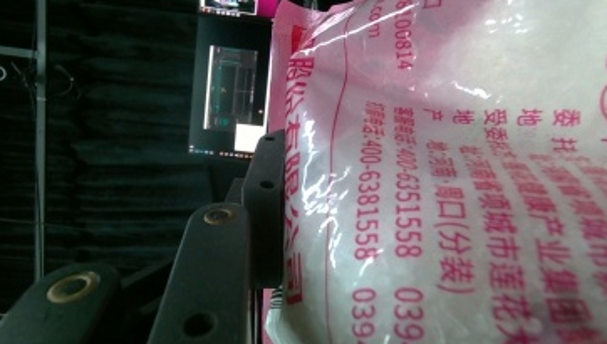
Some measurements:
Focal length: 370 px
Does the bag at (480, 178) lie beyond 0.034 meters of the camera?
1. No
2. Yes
2. Yes

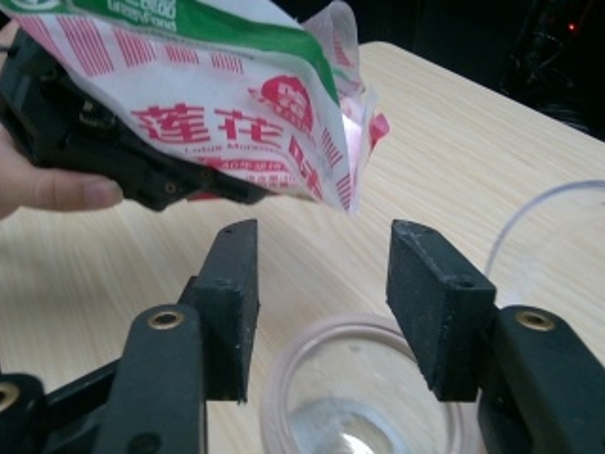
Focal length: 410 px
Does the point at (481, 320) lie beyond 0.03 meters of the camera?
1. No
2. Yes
2. Yes

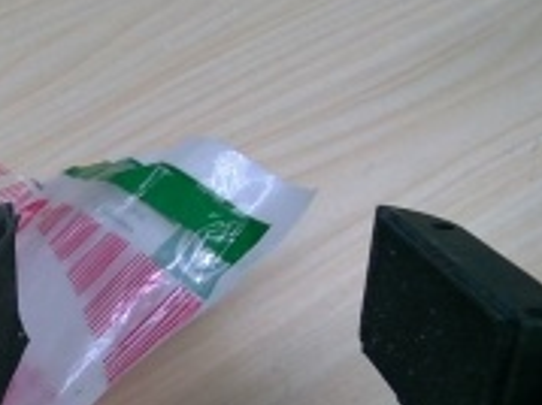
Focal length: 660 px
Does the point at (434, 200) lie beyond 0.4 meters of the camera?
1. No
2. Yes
1. No

